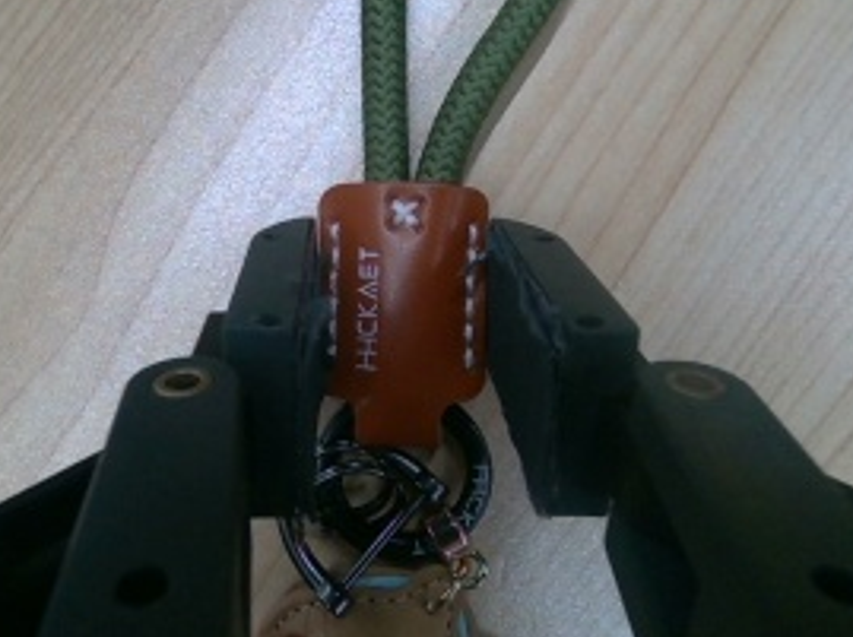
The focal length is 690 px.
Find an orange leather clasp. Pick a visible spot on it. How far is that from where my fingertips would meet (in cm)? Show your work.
Where the fingertips would meet: pixel (419, 300), depth ~ 11.2 cm
Orange leather clasp: pixel (401, 229), depth ~ 8.8 cm
Forward = object depth - fingertip depth = 8.8 - 11.2 = -2.4 cm
Right of the fingertips ~ -0.4 cm
Down from the fingertips ~ -0.9 cm
Straight-line distance = sqrt(forward**2 + right**2 + down**2) = sqrt((-2.4)**2 + (-0.4)**2 + (-0.9)**2) = 2.6 cm
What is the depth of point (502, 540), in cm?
11.1
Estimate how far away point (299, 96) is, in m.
0.11
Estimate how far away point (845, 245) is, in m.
0.11
